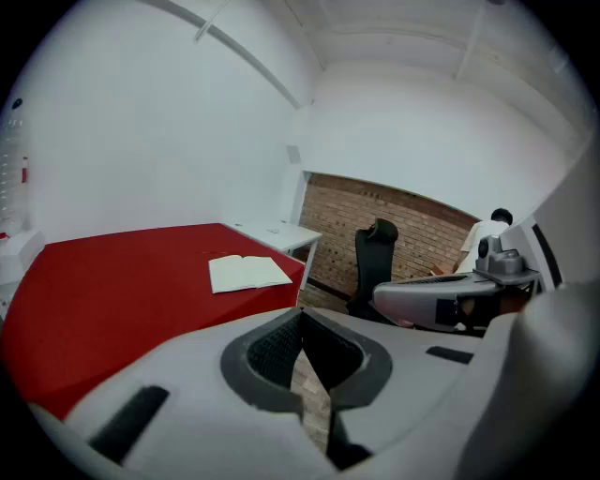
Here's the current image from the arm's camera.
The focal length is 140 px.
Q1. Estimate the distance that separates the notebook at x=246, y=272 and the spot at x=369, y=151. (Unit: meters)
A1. 1.60 meters

